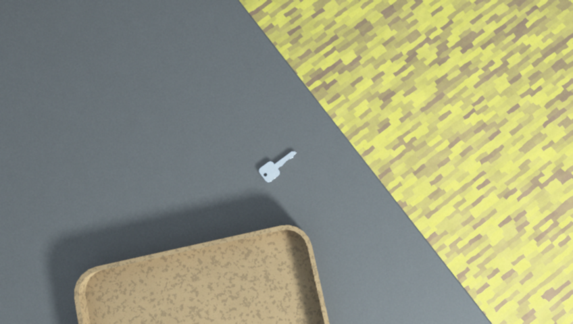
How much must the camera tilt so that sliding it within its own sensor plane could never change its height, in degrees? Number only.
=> 7
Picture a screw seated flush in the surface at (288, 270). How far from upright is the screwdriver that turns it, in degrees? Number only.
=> 0
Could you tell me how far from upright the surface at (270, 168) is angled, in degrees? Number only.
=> 90
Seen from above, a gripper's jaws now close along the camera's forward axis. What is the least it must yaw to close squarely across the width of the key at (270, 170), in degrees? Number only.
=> 37
